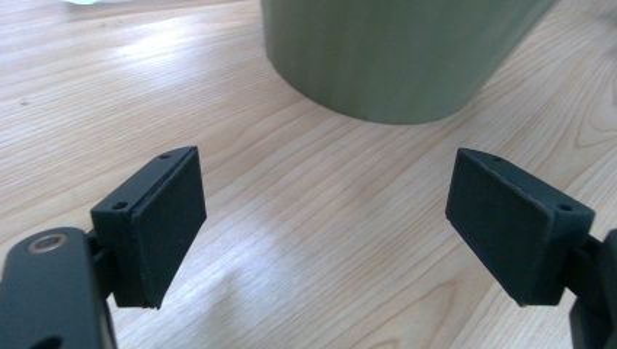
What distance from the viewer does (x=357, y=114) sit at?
18.9cm

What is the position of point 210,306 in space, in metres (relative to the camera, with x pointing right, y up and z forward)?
(-0.040, -0.053, 0.127)

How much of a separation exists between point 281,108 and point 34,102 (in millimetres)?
136

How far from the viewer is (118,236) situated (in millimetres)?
66

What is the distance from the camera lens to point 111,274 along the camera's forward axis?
67mm

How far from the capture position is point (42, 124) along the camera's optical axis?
165 mm

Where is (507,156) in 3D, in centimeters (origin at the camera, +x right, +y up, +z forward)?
(12.0, 1.1, 19.0)

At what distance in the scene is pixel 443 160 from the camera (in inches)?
7.18

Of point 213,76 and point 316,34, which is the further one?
point 213,76

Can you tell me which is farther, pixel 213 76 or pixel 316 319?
pixel 213 76

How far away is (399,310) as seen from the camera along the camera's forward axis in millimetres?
134

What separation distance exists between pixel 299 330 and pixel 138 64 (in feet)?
0.602

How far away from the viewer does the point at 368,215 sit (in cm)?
15.7

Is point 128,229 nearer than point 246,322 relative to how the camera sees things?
Yes

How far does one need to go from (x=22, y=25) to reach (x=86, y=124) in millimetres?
106

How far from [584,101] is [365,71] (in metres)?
0.185

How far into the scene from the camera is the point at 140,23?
0.222 m

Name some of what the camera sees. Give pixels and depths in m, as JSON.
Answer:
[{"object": "bucket", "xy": [393, 50], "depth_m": 0.151}]
